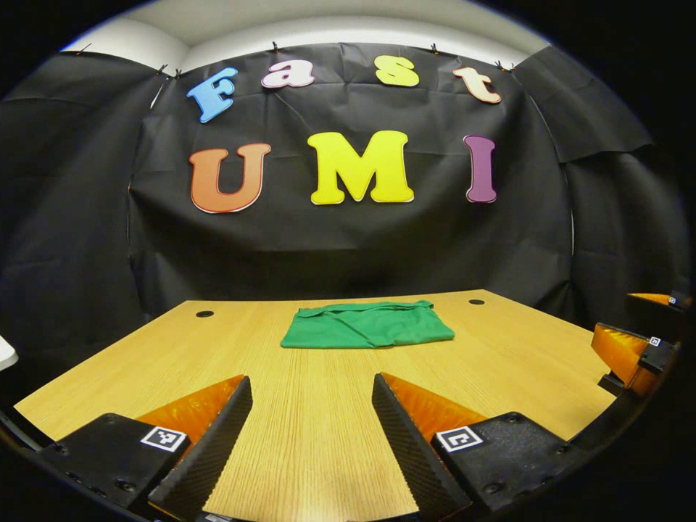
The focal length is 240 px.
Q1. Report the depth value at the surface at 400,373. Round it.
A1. 29 cm

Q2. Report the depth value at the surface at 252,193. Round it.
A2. 63 cm

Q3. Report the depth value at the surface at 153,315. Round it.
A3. 67 cm

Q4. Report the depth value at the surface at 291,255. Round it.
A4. 68 cm

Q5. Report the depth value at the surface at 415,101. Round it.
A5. 59 cm

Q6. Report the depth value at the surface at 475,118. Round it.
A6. 60 cm

